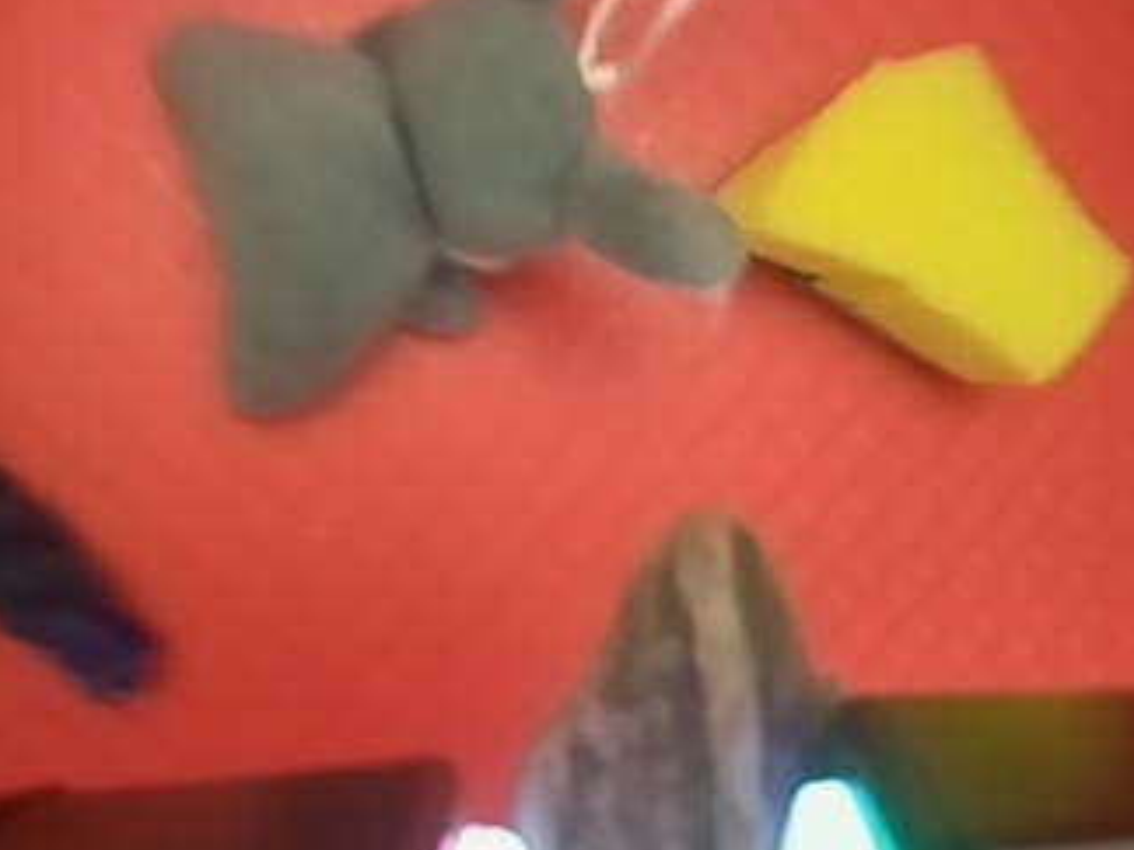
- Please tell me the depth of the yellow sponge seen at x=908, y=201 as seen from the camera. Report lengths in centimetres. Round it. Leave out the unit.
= 18
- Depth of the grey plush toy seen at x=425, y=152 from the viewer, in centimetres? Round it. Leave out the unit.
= 15
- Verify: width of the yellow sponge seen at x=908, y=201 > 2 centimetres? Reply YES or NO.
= YES
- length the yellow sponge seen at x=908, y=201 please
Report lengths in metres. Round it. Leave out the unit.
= 0.06
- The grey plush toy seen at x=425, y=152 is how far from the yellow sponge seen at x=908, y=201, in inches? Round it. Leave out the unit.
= 3
